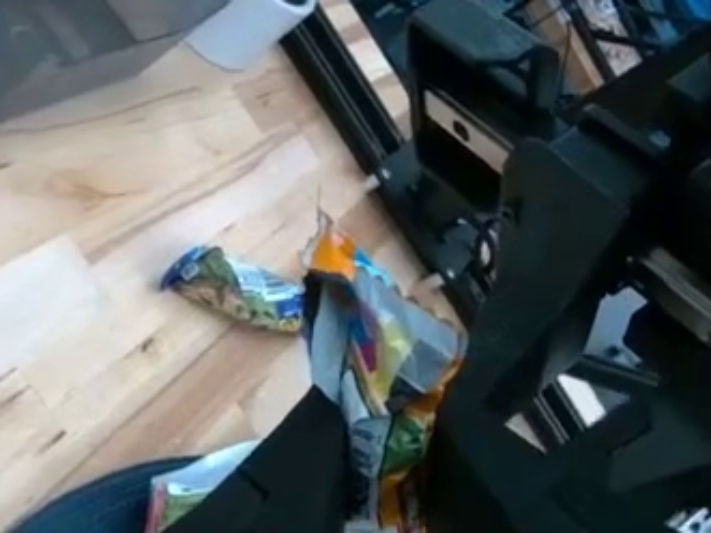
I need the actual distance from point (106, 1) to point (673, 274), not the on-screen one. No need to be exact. approx. 43 cm
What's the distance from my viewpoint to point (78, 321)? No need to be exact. approx. 35 cm
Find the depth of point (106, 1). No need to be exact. approx. 47 cm
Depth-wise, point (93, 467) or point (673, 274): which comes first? point (673, 274)
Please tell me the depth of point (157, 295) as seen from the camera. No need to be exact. approx. 39 cm
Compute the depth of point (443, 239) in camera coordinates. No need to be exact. approx. 65 cm
